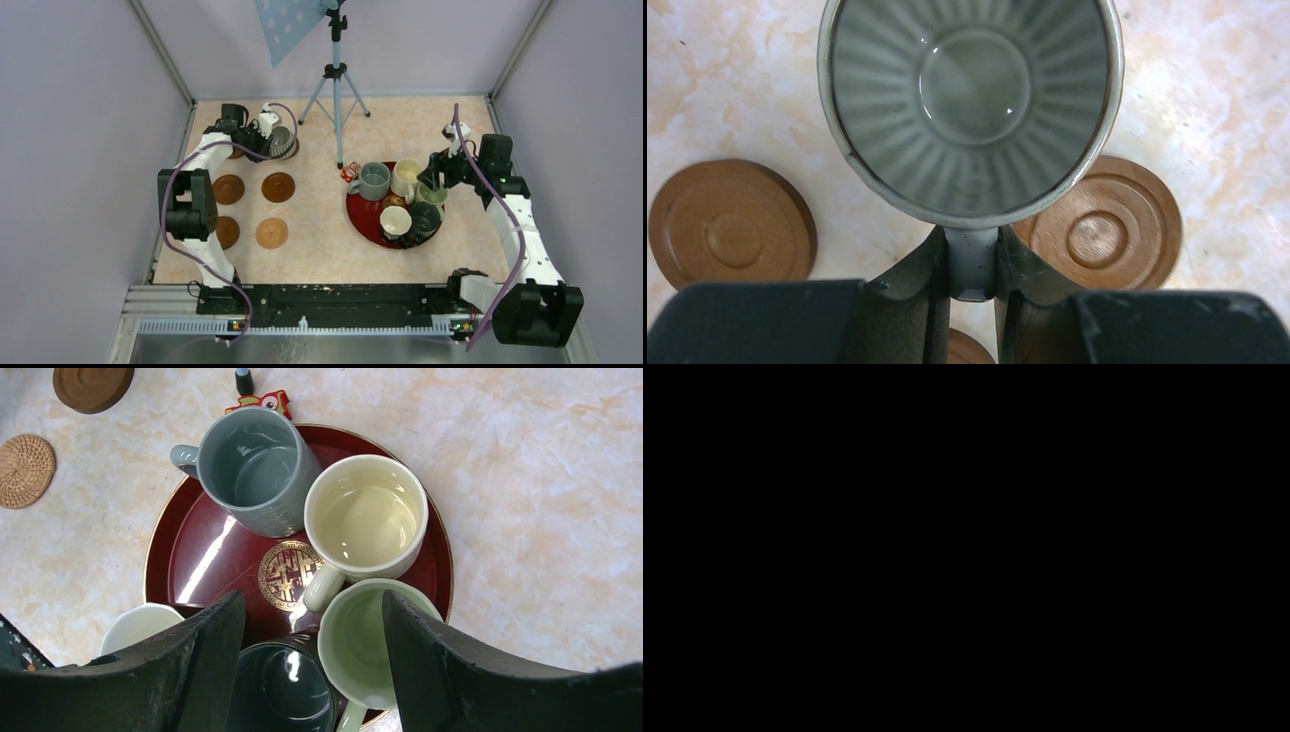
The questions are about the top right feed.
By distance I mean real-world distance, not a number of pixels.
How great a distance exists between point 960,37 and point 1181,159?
0.17m

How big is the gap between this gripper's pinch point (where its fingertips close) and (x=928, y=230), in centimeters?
8.2

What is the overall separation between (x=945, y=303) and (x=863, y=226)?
13.2 centimetres

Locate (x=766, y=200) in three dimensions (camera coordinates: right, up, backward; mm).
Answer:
(-137, -12, -214)

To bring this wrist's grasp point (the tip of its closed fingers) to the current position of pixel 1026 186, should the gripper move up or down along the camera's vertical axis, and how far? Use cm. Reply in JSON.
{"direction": "up", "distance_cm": 1.8}

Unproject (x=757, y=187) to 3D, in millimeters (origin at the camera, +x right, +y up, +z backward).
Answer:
(-141, -4, -212)

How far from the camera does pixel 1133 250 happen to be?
215 millimetres

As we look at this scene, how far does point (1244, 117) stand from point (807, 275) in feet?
1.01

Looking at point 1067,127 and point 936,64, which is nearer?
point 1067,127

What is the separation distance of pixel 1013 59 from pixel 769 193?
178 mm

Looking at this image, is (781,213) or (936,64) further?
(781,213)

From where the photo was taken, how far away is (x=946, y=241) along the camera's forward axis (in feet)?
0.38

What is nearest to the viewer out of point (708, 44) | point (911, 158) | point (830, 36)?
point (830, 36)

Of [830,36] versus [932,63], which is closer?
[830,36]

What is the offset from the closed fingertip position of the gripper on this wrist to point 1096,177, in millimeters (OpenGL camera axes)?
(77, 22, -56)

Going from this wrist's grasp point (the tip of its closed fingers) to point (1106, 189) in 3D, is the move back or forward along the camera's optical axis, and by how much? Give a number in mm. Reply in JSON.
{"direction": "forward", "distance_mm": 57}

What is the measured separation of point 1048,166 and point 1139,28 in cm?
14.0

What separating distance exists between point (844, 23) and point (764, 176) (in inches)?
5.89

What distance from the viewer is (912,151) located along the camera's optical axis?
0.426 ft

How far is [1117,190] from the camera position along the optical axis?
0.677 ft

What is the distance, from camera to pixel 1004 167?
0.428 feet

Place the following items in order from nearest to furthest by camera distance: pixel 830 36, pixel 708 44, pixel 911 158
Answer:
pixel 830 36, pixel 911 158, pixel 708 44

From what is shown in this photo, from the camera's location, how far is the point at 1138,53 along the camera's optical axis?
0.20 meters

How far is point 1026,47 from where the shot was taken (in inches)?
5.28

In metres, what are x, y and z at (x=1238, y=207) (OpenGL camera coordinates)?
(0.176, -0.017, -0.215)

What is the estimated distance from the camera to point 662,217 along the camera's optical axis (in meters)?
0.21

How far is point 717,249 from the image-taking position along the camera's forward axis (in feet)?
0.73
